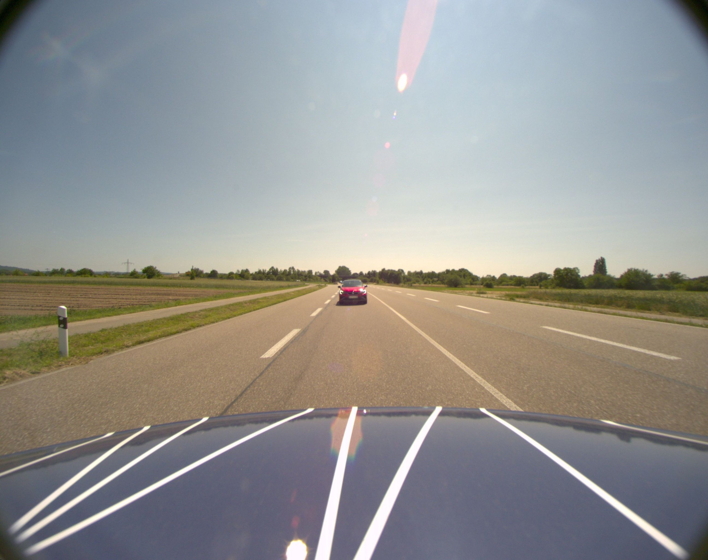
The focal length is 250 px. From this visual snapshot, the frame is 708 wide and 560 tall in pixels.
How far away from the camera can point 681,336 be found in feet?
20.9

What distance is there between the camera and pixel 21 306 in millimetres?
18803

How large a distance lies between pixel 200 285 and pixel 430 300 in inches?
2063

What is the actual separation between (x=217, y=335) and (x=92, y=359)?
2.96 meters

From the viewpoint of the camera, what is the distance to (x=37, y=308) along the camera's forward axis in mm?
18479

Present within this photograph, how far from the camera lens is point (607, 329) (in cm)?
745

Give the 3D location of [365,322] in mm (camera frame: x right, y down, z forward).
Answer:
(404, 1560, 9692)

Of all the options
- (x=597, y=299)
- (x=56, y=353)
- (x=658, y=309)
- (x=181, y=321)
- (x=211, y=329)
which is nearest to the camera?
(x=56, y=353)

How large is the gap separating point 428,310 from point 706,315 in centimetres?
1515

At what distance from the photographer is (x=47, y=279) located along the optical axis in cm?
5842

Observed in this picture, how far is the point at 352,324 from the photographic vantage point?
937 cm

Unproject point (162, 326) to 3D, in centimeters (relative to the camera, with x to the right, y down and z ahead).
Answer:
(-774, 175, 1000)

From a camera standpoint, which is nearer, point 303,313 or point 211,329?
point 211,329

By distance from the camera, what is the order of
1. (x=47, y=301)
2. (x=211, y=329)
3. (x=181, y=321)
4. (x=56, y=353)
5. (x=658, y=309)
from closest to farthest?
(x=56, y=353), (x=211, y=329), (x=181, y=321), (x=658, y=309), (x=47, y=301)

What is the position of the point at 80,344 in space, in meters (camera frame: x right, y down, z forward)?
(-7.92, 1.77, 7.16)

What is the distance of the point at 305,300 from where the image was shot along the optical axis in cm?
2108

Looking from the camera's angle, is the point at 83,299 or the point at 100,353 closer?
the point at 100,353

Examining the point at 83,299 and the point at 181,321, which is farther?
the point at 83,299

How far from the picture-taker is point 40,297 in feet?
80.4

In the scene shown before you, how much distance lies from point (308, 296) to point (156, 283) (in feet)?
154

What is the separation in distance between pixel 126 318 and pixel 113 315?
112 centimetres

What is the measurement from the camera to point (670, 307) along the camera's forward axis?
15.2 metres

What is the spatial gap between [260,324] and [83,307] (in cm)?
1863
